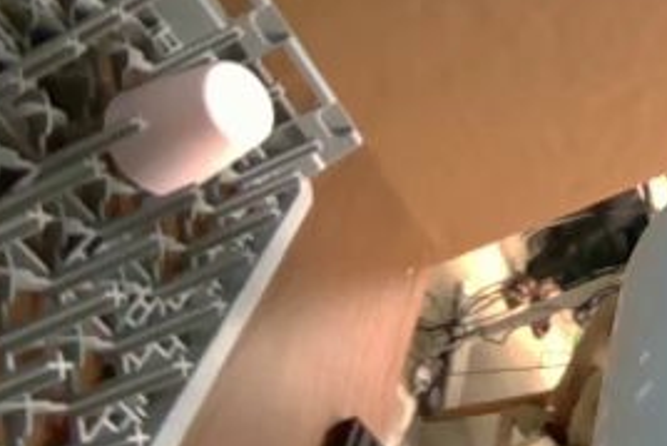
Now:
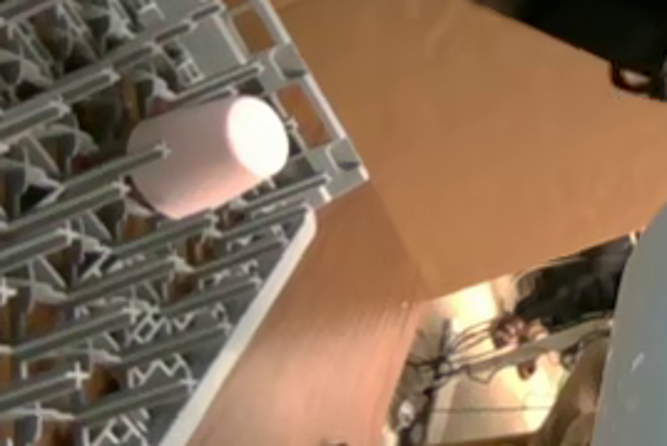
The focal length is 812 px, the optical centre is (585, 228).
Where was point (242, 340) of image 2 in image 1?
[241, 317]
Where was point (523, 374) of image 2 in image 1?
[538, 333]
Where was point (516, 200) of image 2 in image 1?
[518, 158]
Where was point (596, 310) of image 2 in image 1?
[608, 265]
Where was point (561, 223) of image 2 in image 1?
[565, 178]
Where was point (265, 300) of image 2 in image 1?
[262, 274]
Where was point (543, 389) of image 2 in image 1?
[559, 347]
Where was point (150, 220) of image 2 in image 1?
[135, 198]
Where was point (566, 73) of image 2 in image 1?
[560, 21]
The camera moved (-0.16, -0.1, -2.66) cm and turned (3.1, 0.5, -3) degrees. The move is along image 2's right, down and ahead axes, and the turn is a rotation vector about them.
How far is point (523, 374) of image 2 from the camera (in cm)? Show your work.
Match in image 1: (538, 333)
Lens distortion: small
Corrected for the turn = (538, 333) rotated by (-3.1, -0.5, 3) degrees = (524, 375)
Parallax in x = 524 - 523 = 1 px, too small to triangulate
Depth by eye ~ 331.5 cm
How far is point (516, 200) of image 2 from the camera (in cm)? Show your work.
Match in image 1: (518, 158)
Lens distortion: small
Corrected for the turn = (518, 158) rotated by (-3.1, -0.5, 3) degrees = (514, 198)
Parallax in x = 514 - 516 = -2 px, too small to triangulate
Depth by eye ~ 99.8 cm
